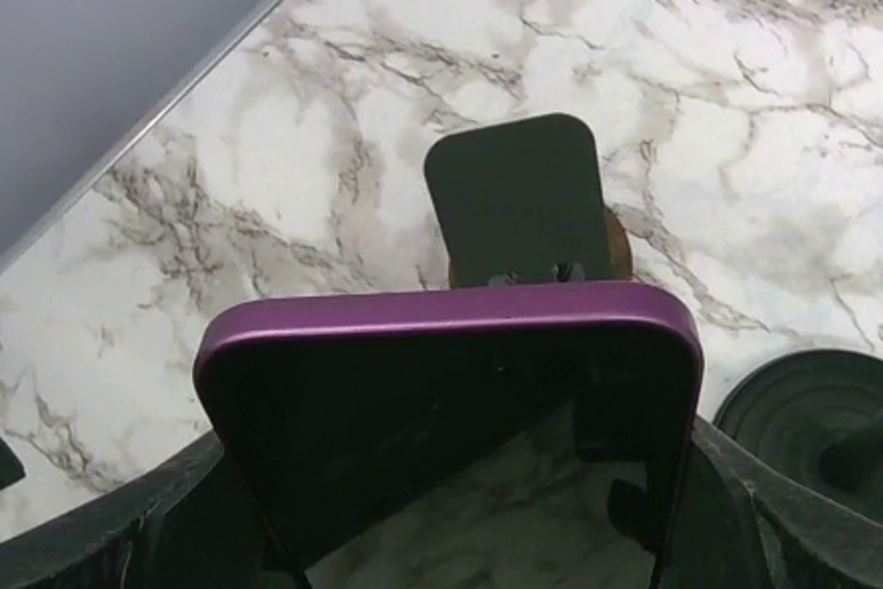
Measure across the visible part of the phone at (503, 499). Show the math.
Real size ≈ 6.8 cm
Edge pixels: (261, 511), (677, 492)
Size in the image = √((677 - 261)² + (511 - 492)²) = 416 px
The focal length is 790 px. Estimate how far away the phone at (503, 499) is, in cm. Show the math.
Distance = focal length × real size / size in the image = 790 × 6.8 / 416 = 12.9 cm
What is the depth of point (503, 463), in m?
0.12
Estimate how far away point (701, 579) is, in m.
0.12
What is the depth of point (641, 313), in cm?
10.1
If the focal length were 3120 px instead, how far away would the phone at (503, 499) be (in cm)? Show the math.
Distance = focal length × real size / size in the image = 3120 × 6.8 / 416 = 51.0 cm
